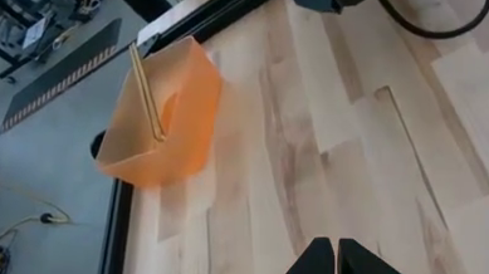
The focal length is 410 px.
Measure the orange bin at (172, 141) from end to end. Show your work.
True size ~ 20.0 cm
Endpoints: (140, 187), (195, 41)
Size in the image = sqrt((195 - 140)**2 + (187 - 41)**2) = 156 px
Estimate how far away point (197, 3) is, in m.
0.709
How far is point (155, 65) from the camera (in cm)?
57.8
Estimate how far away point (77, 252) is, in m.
2.095
